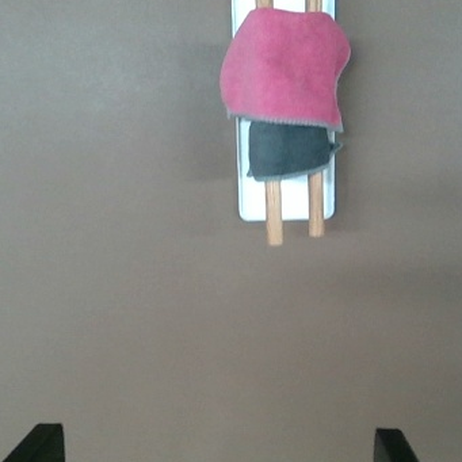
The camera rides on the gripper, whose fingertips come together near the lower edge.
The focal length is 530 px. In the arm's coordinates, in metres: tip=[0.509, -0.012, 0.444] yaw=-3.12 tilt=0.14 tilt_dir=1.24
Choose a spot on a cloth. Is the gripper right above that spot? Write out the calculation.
Cloth: pixel (286, 57)
Spot straight below the gripper: (263, 225)
Gap right in the image ≈ 0.026 m
Gap up in the image ≈ 0.162 m
Image right, in the arm's axes = (cos(yaw), sin(yaw)) = (cos(-3.12), sin(-3.12)) = (-1.000, -0.022)
Image up, in the arm's axes = (-sin(yaw), cos(yaw)) = (0.022, -1.000)
Move = gap right × image right + gap up × image up = 0.026 × (-1.000, -0.022) + 0.162 × (0.022, -1.000) = (-0.022, -0.163) m
New position = tip + move = (0.509, -0.012) + (-0.022, -0.163) = (0.487, -0.175) m
Distance to move = √((-0.022)² + (-0.163)²) = 0.164 m
Lined up (within 0.02 m)? 0.164 ≥ 0.02, so no
